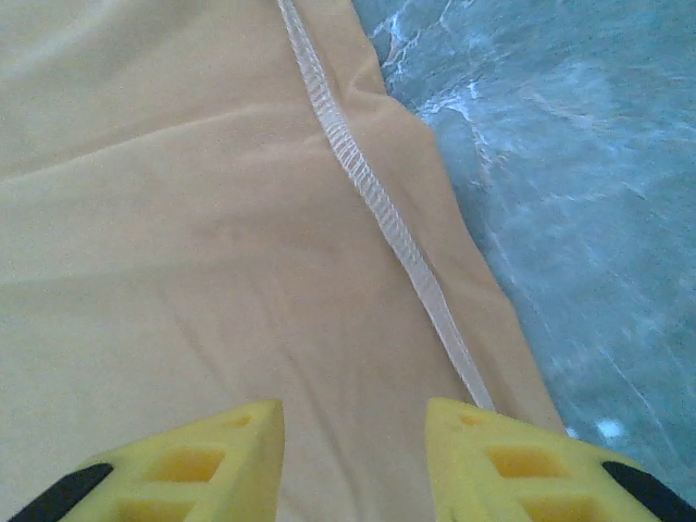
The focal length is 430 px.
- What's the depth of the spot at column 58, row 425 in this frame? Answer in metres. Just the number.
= 0.176
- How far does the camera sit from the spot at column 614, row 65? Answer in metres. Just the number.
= 0.122
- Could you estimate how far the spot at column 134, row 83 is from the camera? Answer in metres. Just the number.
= 0.153
